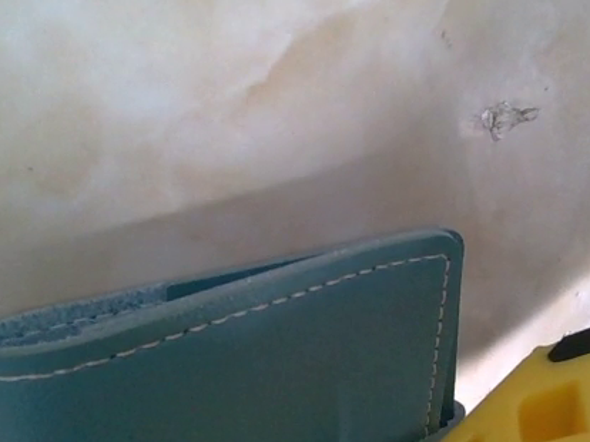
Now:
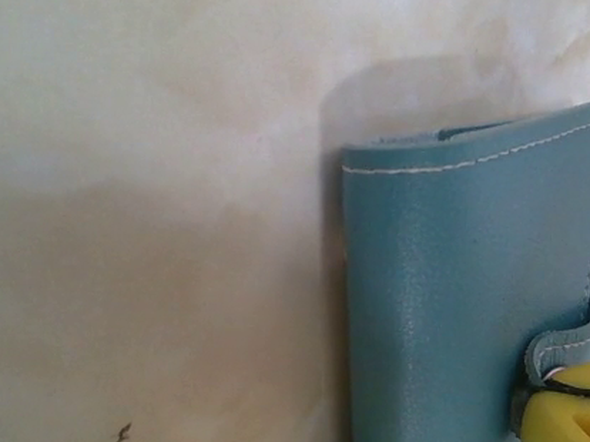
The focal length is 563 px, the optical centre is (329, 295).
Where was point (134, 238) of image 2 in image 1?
out of view
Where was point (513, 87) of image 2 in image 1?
[158, 172]
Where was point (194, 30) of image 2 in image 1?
out of view
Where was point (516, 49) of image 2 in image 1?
[135, 123]
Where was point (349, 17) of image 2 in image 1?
out of view
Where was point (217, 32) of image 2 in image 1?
out of view
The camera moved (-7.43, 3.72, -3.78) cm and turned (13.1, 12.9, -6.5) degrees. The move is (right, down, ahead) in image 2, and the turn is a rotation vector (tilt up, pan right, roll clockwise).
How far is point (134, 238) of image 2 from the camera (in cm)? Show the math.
Match in image 1: out of view, so can't triangulate
Estimated depth ≈ 6.1 cm
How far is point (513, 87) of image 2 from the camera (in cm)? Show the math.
Match in image 1: (158, 172)
Lens distortion: small
With the camera's turn undone = (158, 172) rotated by (-13.1, -12.9, 6.5) degrees = (23, 270)
Parallax in x = 23 − 513 = -490 px
Pixels from centre = 23 − 329 = -306 px
Depth = (focal length × move right − pixels from centre × move ahead) / parallax = (563 × (-7.43) − (-306) × (-3.78)) / (-490) = (-4183.09 − 1156.68) / (-490) = -5339.77 / (-490) = 10.9 cm
